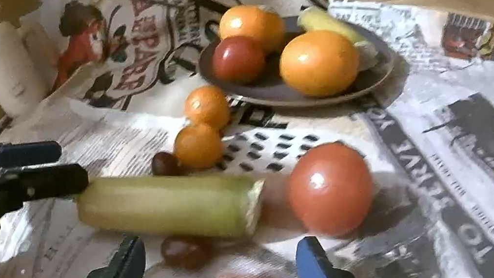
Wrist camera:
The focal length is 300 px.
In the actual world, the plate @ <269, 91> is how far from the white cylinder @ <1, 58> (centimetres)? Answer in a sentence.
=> The white cylinder @ <1, 58> lies at a distance from the plate @ <269, 91> of about 38.1 centimetres.
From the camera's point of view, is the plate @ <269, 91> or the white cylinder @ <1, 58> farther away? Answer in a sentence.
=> Between the plate @ <269, 91> and the white cylinder @ <1, 58>, the one that lies farther from the camera is the white cylinder.
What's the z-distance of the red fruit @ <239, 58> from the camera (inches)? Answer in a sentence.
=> The distance between the lens and the red fruit @ <239, 58> is 9.6 inches.
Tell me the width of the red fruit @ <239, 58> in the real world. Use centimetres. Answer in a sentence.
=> The width of the red fruit @ <239, 58> is 4.7 centimetres.
